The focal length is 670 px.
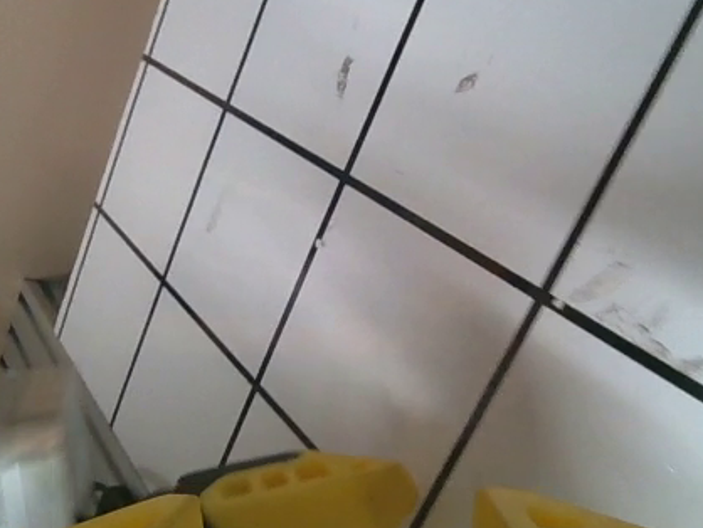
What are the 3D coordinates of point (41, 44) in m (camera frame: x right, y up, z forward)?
(-0.201, 0.142, 0.422)

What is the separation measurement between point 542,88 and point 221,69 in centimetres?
18.9

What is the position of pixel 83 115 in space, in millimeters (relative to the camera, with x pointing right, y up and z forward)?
(-186, 103, 453)

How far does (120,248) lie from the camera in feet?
1.31

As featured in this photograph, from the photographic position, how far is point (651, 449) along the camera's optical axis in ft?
0.58

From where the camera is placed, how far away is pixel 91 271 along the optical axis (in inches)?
16.68

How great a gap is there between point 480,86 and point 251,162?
0.13 m

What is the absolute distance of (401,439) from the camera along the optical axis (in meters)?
0.23

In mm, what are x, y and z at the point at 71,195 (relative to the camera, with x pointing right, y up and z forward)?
(-204, 50, 475)

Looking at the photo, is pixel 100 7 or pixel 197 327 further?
pixel 100 7

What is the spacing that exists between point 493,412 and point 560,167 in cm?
7.9

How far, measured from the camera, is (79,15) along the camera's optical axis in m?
0.42

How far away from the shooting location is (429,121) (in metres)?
0.24

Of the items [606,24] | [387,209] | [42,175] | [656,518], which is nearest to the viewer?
[656,518]

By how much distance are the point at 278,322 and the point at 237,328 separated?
2.9cm

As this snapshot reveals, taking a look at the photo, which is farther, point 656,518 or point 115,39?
point 115,39

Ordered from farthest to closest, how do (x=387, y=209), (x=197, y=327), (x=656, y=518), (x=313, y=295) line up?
(x=197, y=327) → (x=313, y=295) → (x=387, y=209) → (x=656, y=518)

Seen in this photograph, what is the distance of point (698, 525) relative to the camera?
0.17m

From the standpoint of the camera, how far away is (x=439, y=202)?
235 mm

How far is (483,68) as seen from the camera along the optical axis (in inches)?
9.02

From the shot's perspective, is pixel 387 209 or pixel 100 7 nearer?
pixel 387 209

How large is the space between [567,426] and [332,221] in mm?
124

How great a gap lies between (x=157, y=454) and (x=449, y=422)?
0.19 meters
